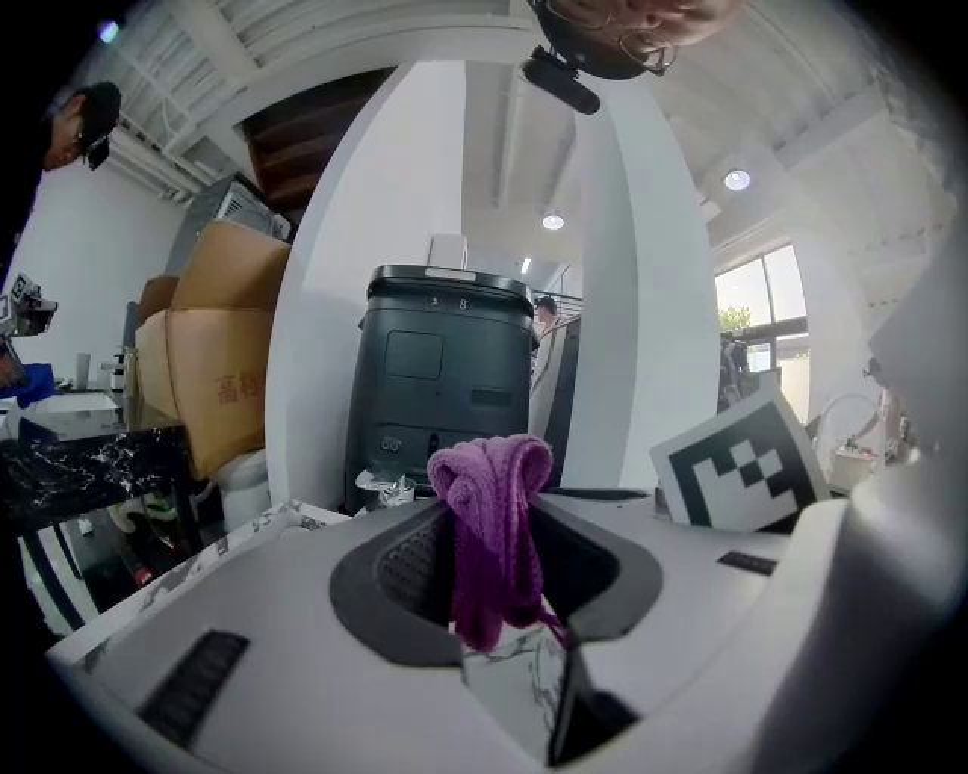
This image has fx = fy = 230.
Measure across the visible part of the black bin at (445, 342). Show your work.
True span ~ 50.4 cm
Edge pixels: (355, 386), (528, 403)
Span in the image = sqrt((528 - 355)**2 + (403 - 386)**2) = 174 px
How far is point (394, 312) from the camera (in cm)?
59.4
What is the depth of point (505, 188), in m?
3.902
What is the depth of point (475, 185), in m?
3.781
